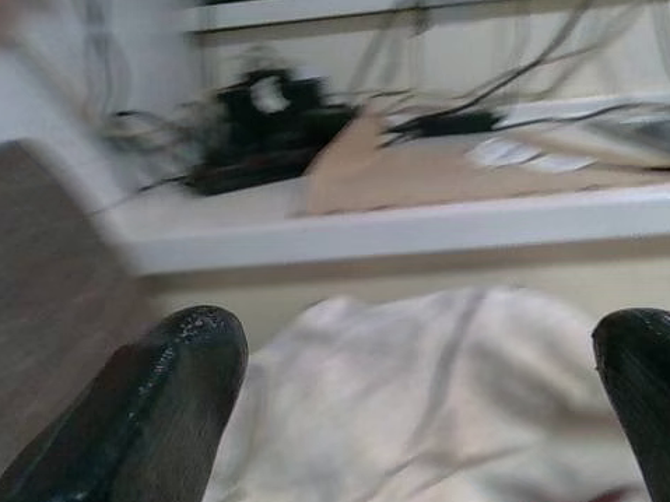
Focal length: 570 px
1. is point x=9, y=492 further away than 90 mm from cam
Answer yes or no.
no
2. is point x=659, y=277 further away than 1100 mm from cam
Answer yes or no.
no
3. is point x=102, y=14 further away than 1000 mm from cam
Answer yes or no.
no
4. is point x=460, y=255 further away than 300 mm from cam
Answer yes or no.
yes
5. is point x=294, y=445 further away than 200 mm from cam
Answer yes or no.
yes
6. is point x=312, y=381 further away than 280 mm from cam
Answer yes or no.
yes
